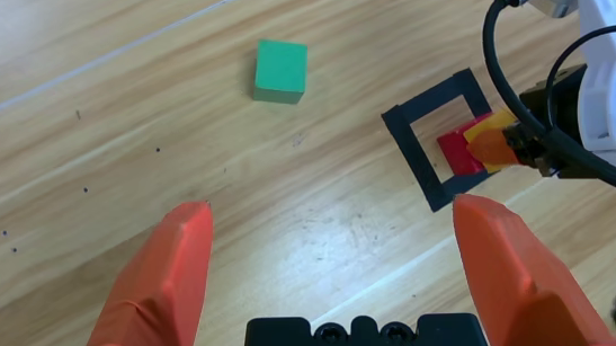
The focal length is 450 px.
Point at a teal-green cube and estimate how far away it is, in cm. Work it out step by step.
Pixel: (280, 73)
Edges: (257, 69), (305, 74)
Apparent size = √((305 - 257)² + (74 - 69)²) = 48 px
Real size ≈ 3.9 cm
Depth = focal length × real size / apparent size = 450 × 3.9 / 48 = 36.6 cm
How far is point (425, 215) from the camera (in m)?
0.410
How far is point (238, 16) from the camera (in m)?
0.391
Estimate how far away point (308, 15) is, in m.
0.402
